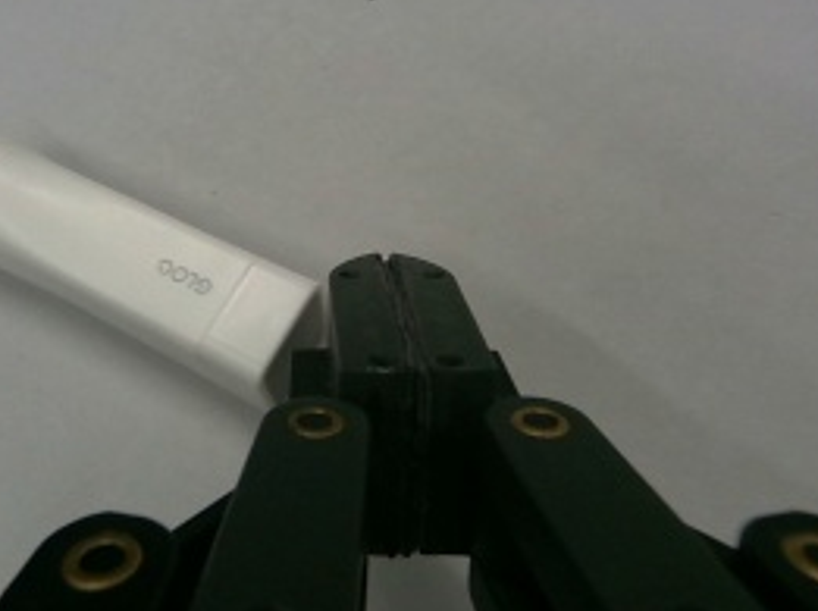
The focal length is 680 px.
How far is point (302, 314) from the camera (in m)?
0.103
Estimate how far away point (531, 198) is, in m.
0.134
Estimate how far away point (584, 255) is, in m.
0.127
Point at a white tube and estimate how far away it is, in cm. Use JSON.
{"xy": [220, 308], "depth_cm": 10.7}
